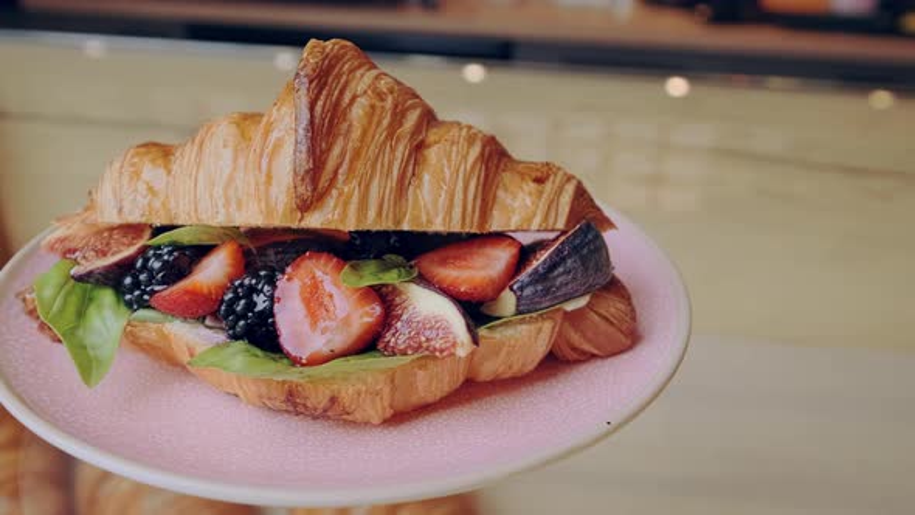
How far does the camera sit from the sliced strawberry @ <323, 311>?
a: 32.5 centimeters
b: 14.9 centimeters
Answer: a
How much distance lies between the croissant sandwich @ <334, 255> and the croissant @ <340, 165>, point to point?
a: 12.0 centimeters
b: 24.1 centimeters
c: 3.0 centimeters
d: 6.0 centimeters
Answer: c
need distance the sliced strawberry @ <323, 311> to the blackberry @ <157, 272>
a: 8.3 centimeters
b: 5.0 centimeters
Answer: b
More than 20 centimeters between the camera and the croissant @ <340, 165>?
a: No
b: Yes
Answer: b
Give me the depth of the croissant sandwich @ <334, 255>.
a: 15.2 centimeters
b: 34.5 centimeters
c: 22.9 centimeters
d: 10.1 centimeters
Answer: b
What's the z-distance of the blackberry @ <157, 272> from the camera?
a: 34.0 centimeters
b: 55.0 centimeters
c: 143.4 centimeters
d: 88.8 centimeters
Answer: a
